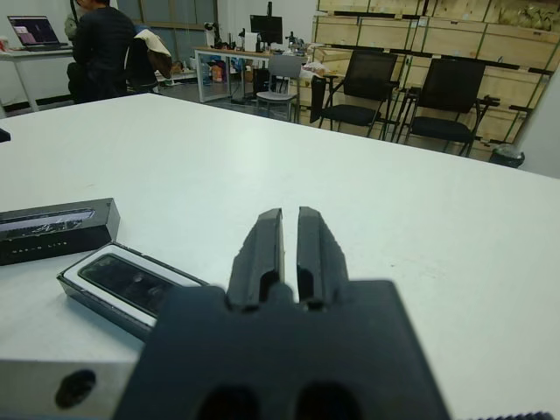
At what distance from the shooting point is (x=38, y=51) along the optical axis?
208.2cm

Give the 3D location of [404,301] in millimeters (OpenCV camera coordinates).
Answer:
(100, 66, 223)

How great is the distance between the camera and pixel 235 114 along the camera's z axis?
2.290ft

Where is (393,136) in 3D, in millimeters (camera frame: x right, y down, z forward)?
(1008, -854, 2505)

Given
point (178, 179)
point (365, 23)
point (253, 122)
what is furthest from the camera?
point (365, 23)

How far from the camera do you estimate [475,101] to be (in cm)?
217.2

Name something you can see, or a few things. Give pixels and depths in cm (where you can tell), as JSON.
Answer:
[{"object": "person", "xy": [101, 34]}, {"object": "box", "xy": [122, 286], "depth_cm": 18.9}]

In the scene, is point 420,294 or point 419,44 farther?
point 419,44

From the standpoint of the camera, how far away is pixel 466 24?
2109 mm

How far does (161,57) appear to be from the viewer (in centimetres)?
211.9

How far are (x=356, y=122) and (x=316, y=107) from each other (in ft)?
1.534

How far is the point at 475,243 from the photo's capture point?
0.297 meters

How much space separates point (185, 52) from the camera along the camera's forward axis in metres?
4.565

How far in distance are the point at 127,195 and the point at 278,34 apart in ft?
14.875

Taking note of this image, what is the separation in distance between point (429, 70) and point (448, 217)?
247.5 cm

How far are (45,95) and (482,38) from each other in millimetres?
4678

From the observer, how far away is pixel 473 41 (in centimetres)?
212.6

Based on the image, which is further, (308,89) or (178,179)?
(308,89)
